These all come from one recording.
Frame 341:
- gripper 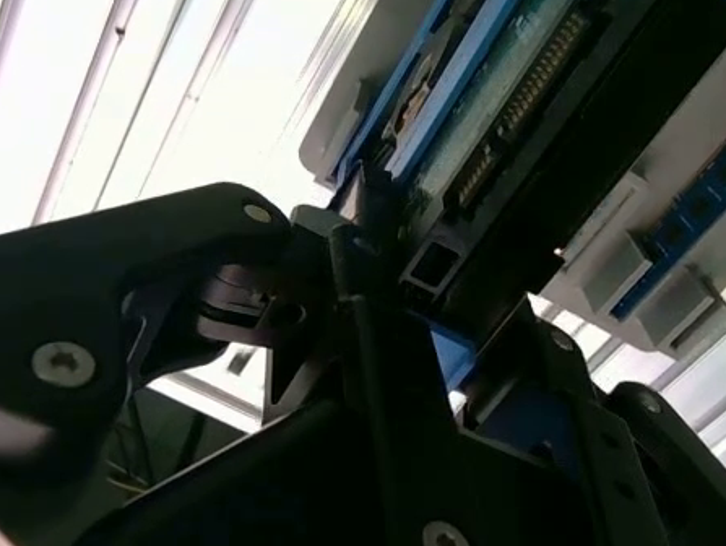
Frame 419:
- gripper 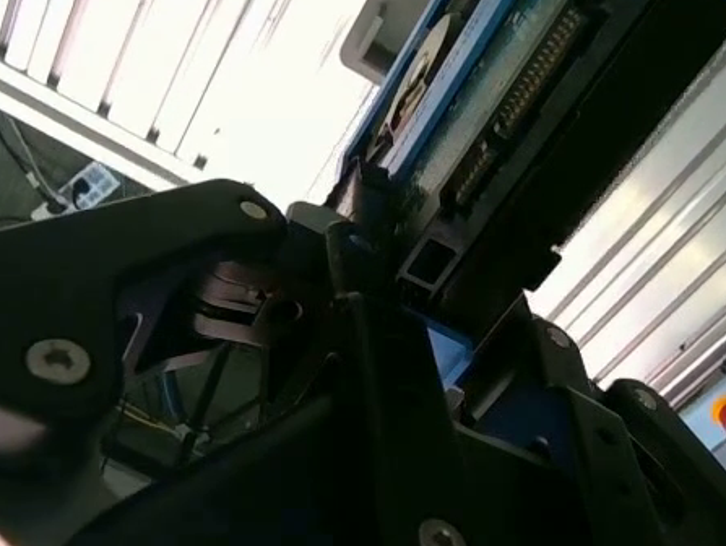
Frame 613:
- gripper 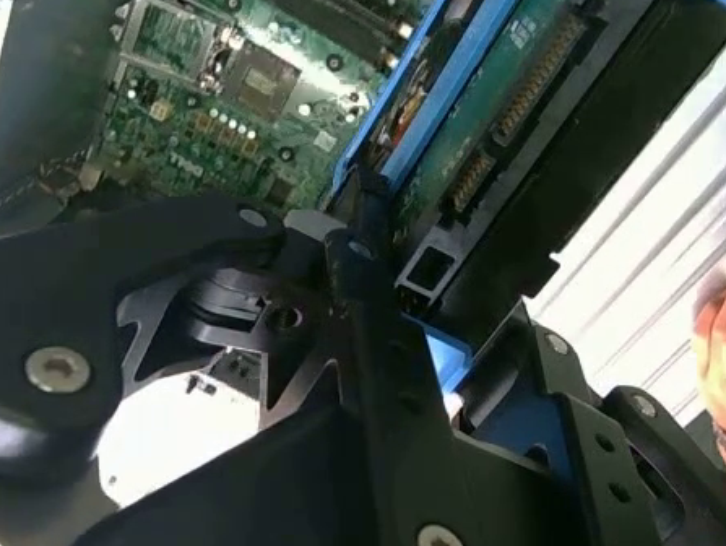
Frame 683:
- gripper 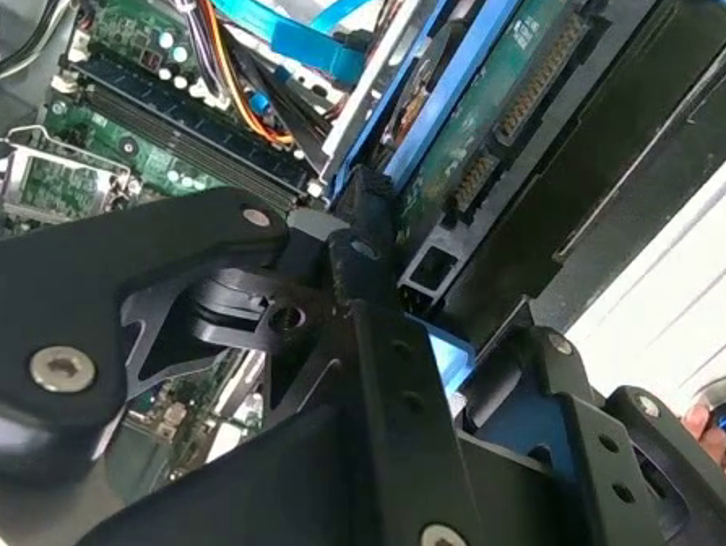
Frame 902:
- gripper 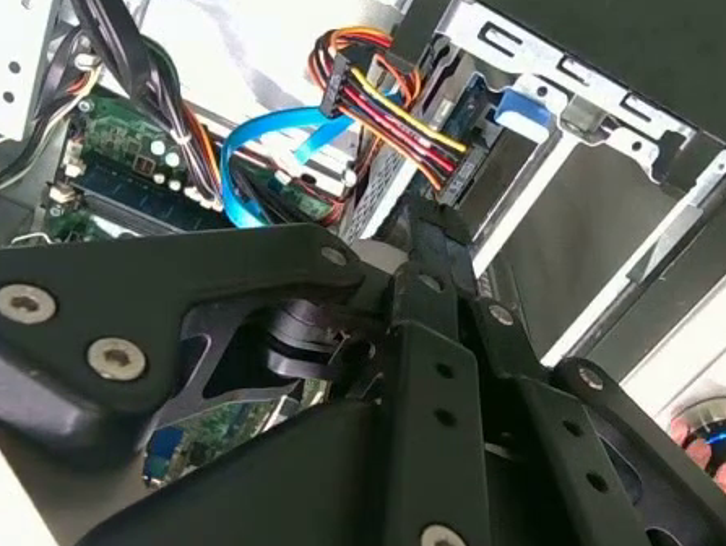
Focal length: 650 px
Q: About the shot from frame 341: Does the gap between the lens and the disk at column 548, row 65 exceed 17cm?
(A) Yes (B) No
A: (B) No
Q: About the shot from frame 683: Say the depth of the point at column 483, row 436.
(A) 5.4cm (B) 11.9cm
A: (B) 11.9cm
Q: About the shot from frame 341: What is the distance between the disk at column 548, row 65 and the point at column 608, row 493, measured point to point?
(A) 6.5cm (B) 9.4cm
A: (A) 6.5cm
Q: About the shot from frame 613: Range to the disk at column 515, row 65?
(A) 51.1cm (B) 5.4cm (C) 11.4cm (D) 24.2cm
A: (C) 11.4cm
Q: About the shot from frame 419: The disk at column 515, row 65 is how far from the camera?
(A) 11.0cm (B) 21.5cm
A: (A) 11.0cm
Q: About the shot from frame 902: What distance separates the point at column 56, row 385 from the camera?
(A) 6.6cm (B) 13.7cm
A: (A) 6.6cm
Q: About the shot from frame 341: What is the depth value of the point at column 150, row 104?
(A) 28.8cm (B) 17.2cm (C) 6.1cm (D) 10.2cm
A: (A) 28.8cm
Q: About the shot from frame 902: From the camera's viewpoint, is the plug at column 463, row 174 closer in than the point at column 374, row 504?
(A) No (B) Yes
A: (A) No
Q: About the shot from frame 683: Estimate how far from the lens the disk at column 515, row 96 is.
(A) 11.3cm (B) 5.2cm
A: (A) 11.3cm
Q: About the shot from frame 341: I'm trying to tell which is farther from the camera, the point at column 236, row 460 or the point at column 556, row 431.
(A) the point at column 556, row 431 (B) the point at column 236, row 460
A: (A) the point at column 556, row 431
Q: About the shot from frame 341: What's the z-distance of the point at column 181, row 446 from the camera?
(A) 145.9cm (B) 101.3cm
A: (A) 145.9cm
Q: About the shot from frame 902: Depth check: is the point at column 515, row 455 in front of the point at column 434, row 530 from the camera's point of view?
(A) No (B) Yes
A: (A) No
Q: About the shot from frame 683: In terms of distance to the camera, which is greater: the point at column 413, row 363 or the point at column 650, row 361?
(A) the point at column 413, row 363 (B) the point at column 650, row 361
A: (B) the point at column 650, row 361
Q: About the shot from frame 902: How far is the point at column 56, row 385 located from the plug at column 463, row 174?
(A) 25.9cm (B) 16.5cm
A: (B) 16.5cm
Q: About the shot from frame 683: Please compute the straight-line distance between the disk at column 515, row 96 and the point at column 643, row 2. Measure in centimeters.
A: 2.5cm
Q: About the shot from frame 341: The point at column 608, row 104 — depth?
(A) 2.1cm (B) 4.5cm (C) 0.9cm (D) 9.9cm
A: (D) 9.9cm
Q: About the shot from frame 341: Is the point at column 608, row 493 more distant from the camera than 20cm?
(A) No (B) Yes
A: (A) No
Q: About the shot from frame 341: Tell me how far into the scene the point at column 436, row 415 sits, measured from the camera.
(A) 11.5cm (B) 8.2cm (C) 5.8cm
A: (B) 8.2cm
